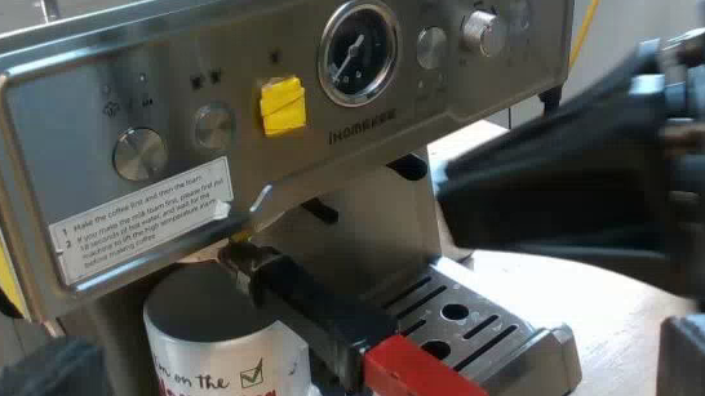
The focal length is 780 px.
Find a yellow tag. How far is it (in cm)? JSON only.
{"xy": [282, 105], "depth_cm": 30.5}
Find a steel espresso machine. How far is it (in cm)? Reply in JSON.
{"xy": [97, 127], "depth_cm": 25.8}
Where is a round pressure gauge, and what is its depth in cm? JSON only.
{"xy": [358, 50], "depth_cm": 32.9}
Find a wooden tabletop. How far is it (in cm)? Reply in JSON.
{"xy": [613, 333], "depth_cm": 59.6}
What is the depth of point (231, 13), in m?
0.279
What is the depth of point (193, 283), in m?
0.419
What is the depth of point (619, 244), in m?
0.218
